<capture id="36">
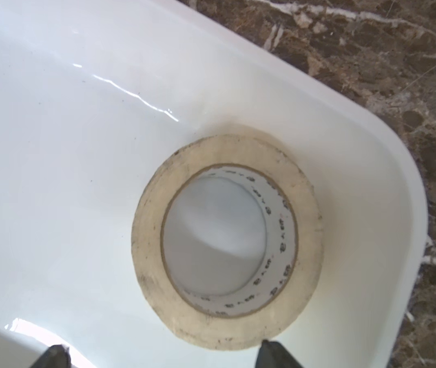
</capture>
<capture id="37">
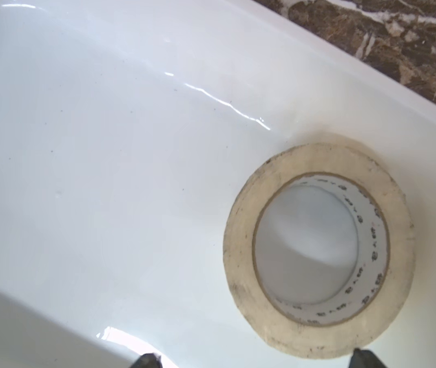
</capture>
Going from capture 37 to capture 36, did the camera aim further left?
No.

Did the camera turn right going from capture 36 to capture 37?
No.

